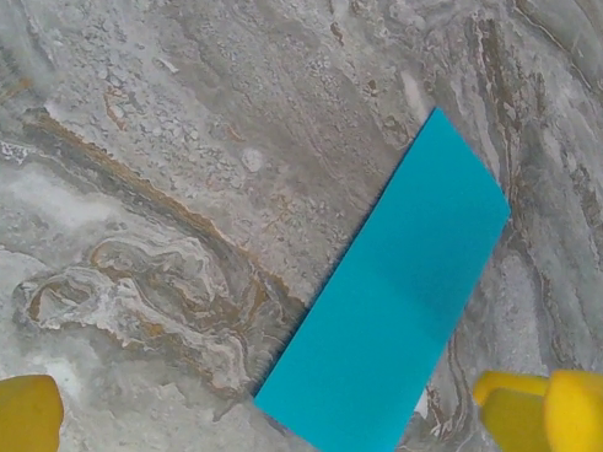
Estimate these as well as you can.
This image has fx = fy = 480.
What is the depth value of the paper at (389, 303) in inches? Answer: approximately 10.5 in
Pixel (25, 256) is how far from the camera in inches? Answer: approximately 6.6 in
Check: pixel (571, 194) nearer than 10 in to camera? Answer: no
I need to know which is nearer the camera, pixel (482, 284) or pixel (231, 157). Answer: pixel (231, 157)
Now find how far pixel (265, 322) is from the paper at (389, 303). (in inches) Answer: approximately 3.1 in
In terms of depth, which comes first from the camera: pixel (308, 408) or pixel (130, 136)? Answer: pixel (130, 136)
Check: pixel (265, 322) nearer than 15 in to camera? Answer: yes
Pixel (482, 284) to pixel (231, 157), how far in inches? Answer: approximately 7.9 in
